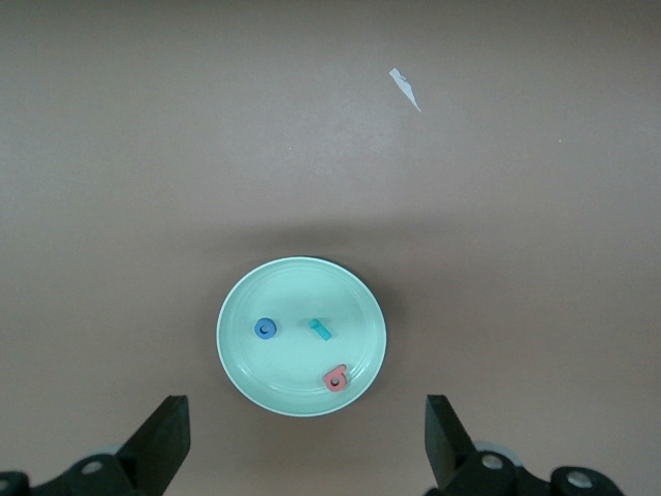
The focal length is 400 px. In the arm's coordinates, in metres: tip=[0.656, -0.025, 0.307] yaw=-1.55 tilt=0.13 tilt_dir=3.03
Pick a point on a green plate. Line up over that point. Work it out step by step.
Green plate: at (298, 383)
Going straight down, the gripper lands at: (329, 248)
Offset right in the picture ≈ -0.041 m
Offset up in the picture ≈ -0.169 m
Picture right, in the arm's axes = (cos(yaw), sin(yaw)) = (cos(-1.55), sin(-1.55)) = (0.021, -1.000)
Picture up, in the arm's axes = (-sin(yaw), cos(yaw)) = (1.000, 0.021)
Move = offset right * picture right + offset up * picture up = -0.041 * (0.021, -1.000) + (-0.169) * (1.000, 0.021) = (-0.170, 0.037) m
Target = tip + move = (0.656, -0.025) + (-0.170, 0.037) = (0.486, 0.012) m
Distance to move = sqrt((-0.170)^2 + 0.037^2) = 0.174 m
Already lined up (within 0.02 m)? 0.174 >= 0.02, so no
